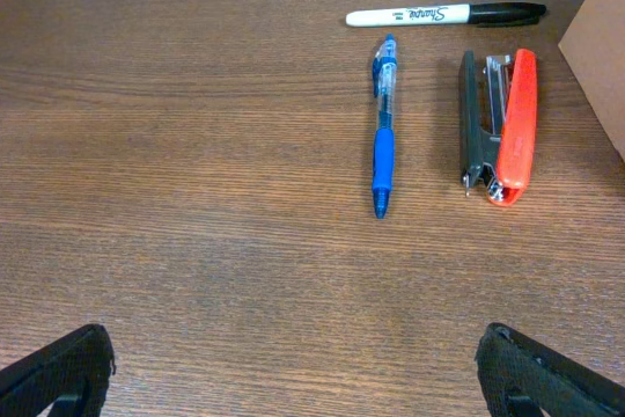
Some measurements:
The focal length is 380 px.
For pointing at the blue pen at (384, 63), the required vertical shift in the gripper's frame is up.
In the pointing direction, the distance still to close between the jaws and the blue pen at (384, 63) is 0.20m.
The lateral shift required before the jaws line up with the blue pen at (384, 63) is 0.06m to the right.
